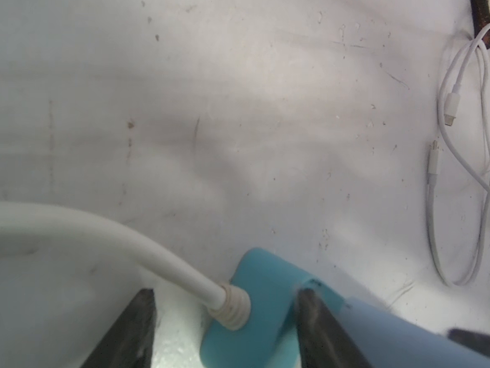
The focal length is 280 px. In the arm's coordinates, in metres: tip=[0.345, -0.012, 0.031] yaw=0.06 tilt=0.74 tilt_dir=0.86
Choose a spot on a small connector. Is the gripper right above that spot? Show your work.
Small connector: at (453, 99)
Spot straight below the gripper: (214, 292)
Gap right in the image ≈ 0.225 m
Gap up in the image ≈ 0.091 m
Image right, in the arm's axes = (cos(yaw), sin(yaw)) = (cos(0.06), sin(0.06)) = (0.998, 0.060)
Image up, in the arm's axes = (-sin(yaw), cos(yaw)) = (-0.060, 0.998)
Move = gap right * image right + gap up * image up = 0.225 * (0.998, 0.060) + 0.091 * (-0.060, 0.998) = (0.219, 0.104) m
Target = tip + move = (0.345, -0.012) + (0.219, 0.104) = (0.564, 0.092) m
Distance to move = sqrt(0.219^2 + 0.104^2) = 0.242 m
Lined up (within 0.02 m)? 0.242 >= 0.02, so no
